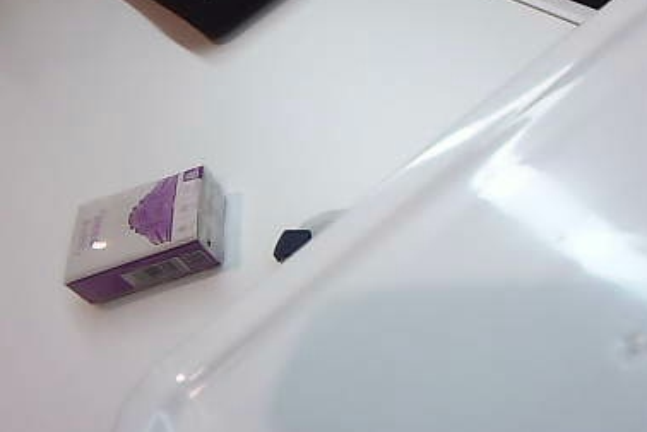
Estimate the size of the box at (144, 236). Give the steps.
Real size ≈ 8.0 cm
Edge pixels: (66, 262), (222, 211)
Size in the image = √((222 - 66)² + (262 - 211)²) = 164 px
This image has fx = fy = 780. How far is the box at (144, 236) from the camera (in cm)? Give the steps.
Distance = focal length × real size / size in the image = 780 × 8.0 / 164 = 38.0 cm
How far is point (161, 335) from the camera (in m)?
0.380
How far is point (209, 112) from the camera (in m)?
0.490
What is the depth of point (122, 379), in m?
0.370
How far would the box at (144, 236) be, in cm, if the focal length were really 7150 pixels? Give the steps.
Distance = focal length × real size / size in the image = 7150 × 8.0 / 164 = 348.8 cm
